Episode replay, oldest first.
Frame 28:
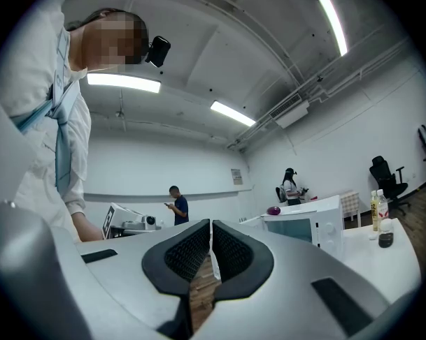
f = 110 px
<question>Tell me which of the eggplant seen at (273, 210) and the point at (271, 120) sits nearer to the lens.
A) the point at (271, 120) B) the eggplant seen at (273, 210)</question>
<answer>B</answer>
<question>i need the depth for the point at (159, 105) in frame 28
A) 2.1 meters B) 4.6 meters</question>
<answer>A</answer>
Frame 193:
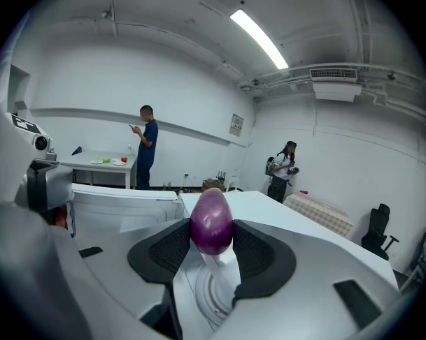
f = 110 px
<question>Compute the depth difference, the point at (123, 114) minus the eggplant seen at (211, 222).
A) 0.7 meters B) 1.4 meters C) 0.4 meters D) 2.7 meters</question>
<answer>B</answer>
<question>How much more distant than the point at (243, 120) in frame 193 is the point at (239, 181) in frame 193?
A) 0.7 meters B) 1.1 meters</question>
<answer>A</answer>
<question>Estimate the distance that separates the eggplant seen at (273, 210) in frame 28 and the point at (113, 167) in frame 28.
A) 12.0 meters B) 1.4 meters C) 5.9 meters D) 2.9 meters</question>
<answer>D</answer>
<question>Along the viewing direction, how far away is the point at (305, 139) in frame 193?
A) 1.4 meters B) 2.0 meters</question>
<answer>B</answer>
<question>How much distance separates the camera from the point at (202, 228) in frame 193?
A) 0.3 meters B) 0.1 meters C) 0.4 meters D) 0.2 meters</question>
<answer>B</answer>
